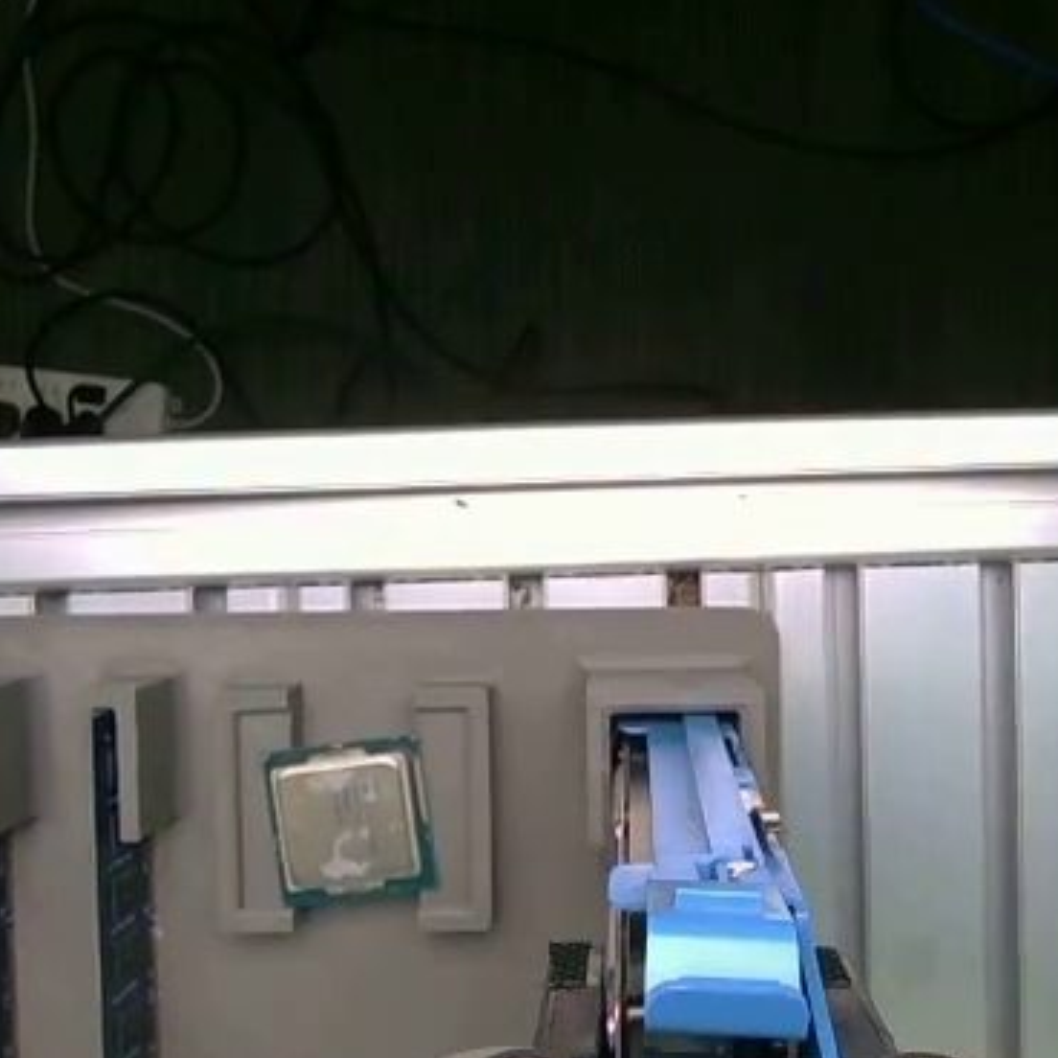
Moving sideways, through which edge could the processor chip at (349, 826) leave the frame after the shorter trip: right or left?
left
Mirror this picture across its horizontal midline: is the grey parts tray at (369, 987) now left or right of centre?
left
